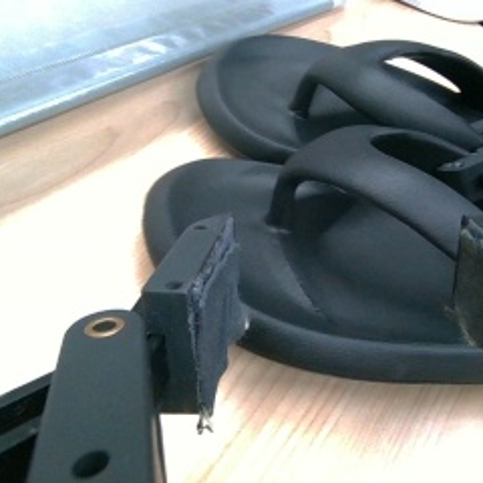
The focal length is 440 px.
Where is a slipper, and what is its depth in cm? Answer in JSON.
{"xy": [349, 224], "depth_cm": 21.7}
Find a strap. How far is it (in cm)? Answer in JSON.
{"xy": [391, 95], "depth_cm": 22.3}
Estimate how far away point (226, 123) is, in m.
0.24
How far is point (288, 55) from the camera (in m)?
0.28
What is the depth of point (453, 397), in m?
0.20
